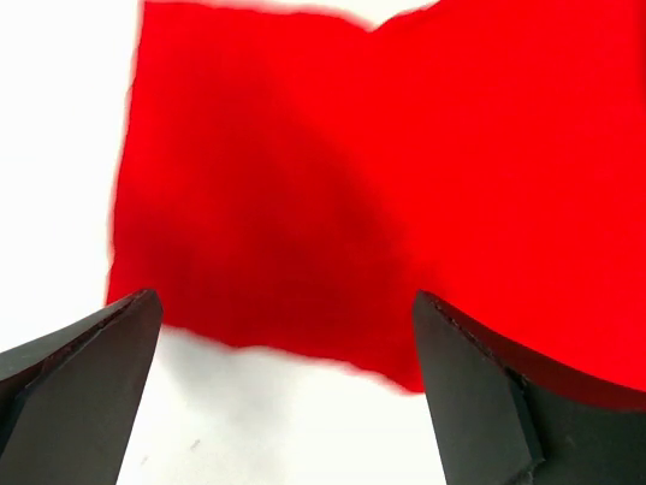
which farther the point at (24, 293) vs the point at (342, 54): the point at (24, 293)
the point at (125, 173) depth from viewpoint: 0.217 m
depth to the point at (597, 84): 0.194 m
depth of the point at (634, 353): 0.228 m
